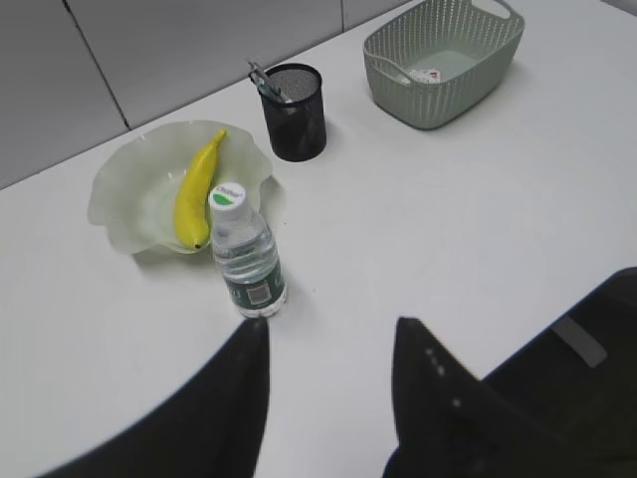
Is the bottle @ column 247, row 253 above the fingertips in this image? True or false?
True
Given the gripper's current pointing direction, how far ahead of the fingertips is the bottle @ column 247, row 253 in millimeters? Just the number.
283
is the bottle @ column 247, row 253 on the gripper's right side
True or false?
False
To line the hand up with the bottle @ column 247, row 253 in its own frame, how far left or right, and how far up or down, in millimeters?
66 left, 106 down
